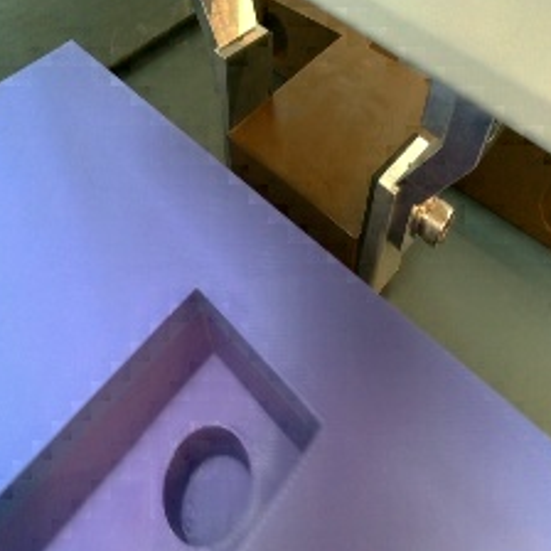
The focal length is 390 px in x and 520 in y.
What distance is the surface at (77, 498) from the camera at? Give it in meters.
Estimated at 0.078 m.

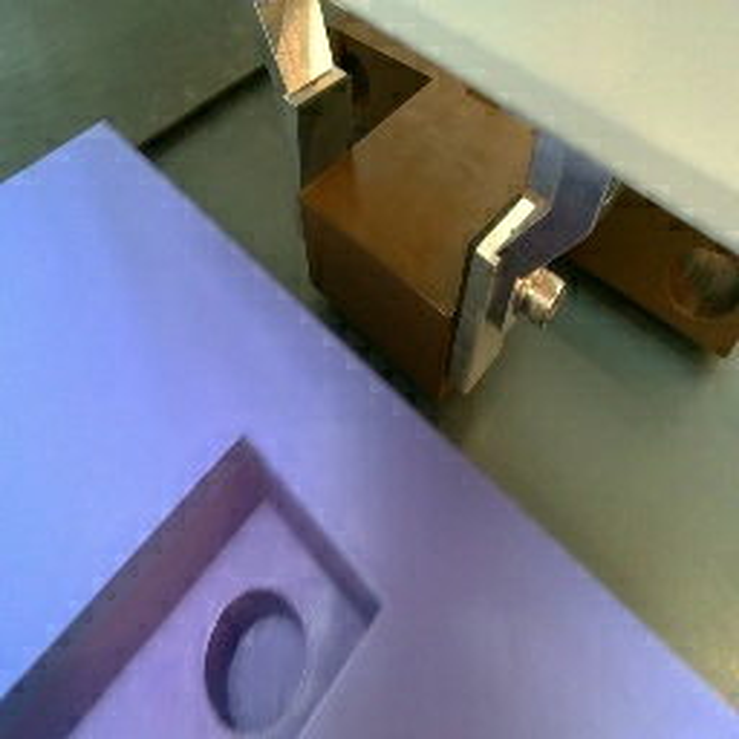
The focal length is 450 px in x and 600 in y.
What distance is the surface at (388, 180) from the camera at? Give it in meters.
Estimated at 0.152 m.

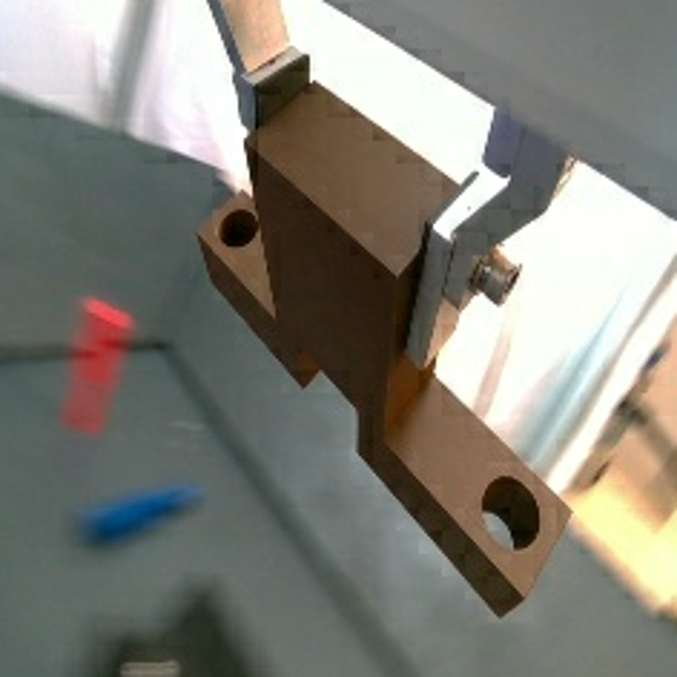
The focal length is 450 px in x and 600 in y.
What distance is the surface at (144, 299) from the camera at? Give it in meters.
Estimated at 0.567 m.

